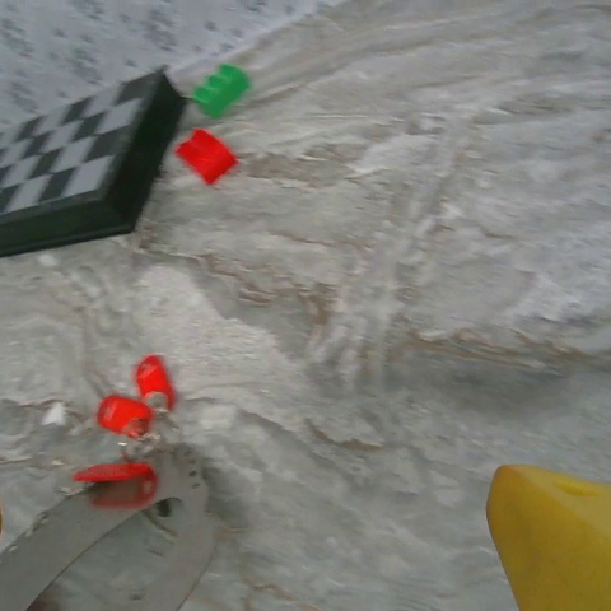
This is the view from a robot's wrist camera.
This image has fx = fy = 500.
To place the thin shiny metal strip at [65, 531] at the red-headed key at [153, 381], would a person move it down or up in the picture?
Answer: up
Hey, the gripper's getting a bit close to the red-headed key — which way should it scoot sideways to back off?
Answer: right
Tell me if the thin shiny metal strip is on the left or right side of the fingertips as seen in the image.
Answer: left
